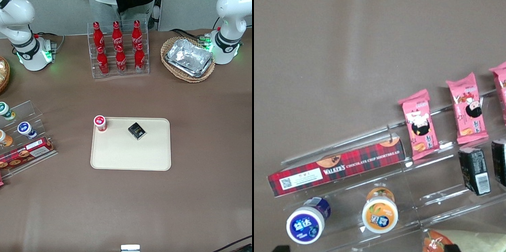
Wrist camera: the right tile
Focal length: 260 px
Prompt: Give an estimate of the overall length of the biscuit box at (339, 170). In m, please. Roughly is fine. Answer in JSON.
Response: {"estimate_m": 0.24}

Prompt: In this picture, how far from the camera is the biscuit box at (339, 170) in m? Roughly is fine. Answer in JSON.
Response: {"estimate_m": 0.45}

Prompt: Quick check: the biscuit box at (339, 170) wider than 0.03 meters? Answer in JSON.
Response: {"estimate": true}

